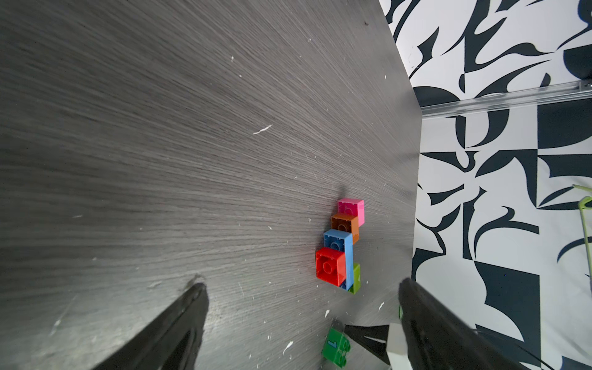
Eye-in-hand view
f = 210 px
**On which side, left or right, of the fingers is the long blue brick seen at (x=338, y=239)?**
right

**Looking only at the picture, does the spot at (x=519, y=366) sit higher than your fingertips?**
no

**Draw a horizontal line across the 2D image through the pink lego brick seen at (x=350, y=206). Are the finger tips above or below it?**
below

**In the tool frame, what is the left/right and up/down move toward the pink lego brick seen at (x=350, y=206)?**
0.066 meters to the right, 0.070 meters down

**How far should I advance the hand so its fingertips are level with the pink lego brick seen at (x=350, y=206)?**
0.172 meters

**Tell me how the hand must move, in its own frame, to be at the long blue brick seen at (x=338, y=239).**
0.046 meters to the right, 0.094 meters down, 0.137 meters forward

